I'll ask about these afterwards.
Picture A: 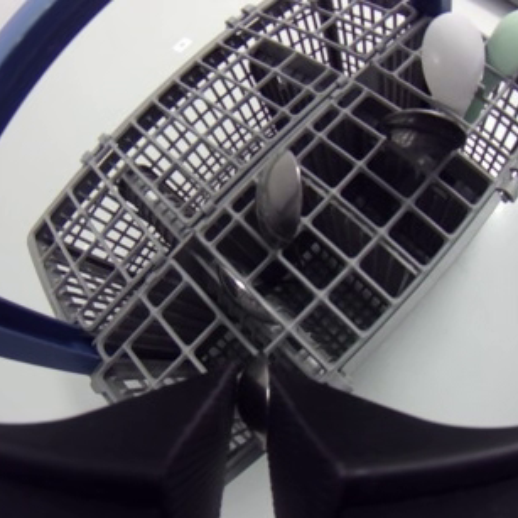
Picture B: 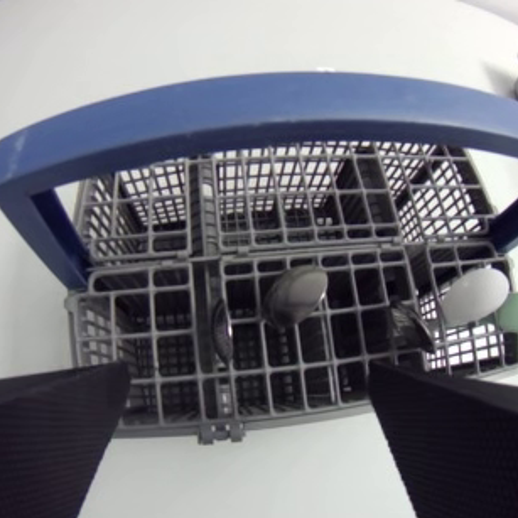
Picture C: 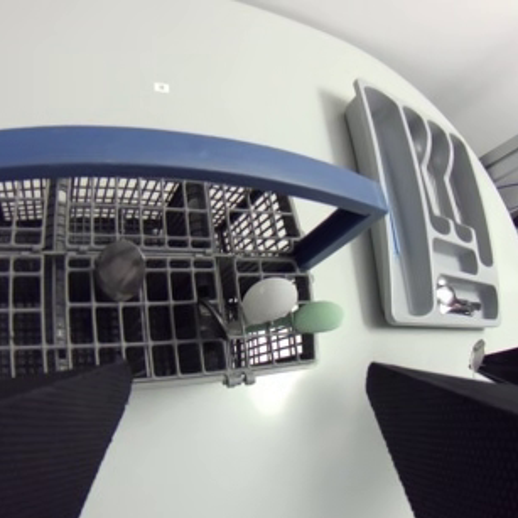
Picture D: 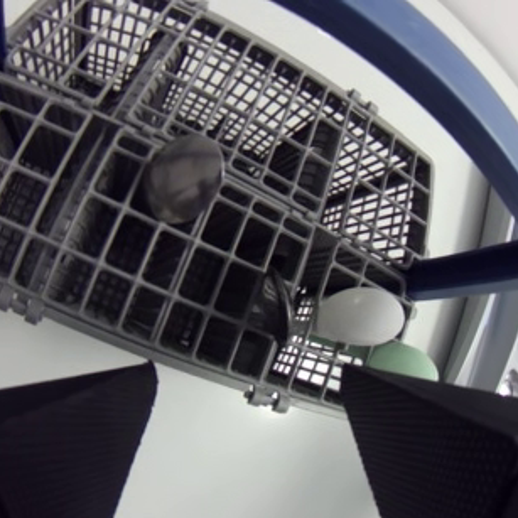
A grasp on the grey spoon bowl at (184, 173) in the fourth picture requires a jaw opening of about 3.3 cm.
